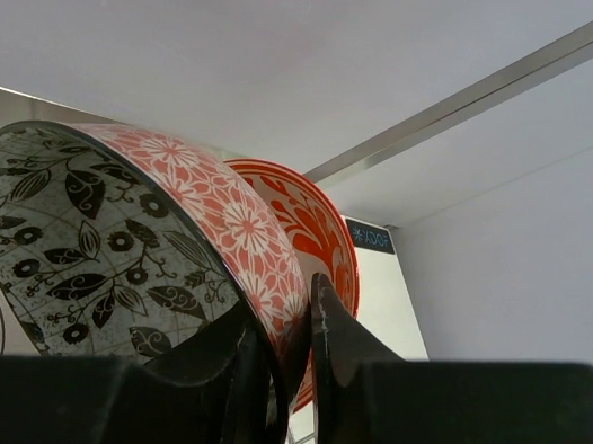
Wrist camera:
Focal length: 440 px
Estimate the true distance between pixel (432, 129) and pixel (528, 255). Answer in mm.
359 mm

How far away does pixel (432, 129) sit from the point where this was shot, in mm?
247 mm

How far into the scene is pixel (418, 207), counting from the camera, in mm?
567 mm

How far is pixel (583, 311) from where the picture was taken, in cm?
48.2 cm

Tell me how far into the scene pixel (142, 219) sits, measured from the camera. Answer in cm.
16.5 cm

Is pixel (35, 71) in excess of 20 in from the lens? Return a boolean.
false

